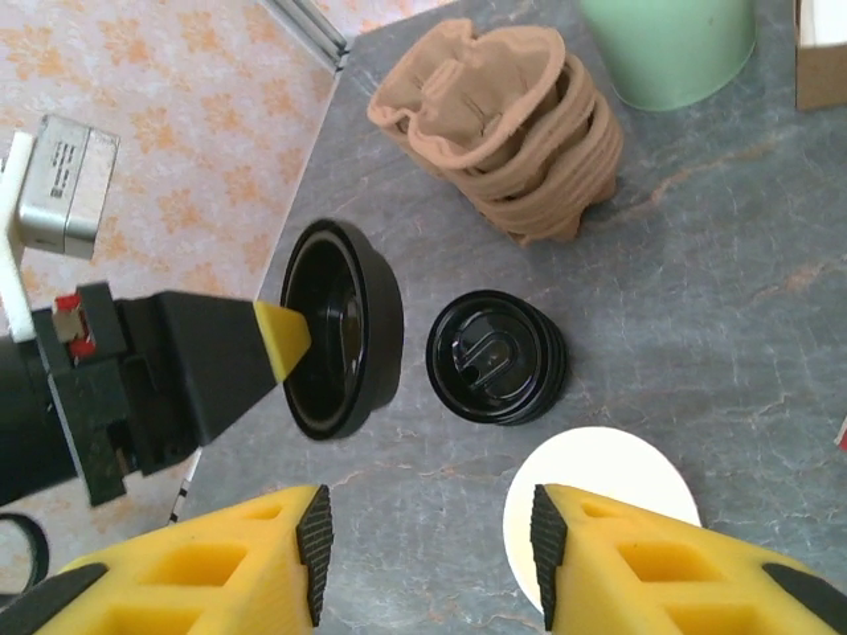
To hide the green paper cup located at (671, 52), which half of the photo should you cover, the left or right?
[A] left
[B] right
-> B
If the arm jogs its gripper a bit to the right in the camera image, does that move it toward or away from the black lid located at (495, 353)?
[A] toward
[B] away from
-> A
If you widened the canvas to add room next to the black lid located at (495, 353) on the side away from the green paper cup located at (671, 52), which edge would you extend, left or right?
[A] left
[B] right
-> A
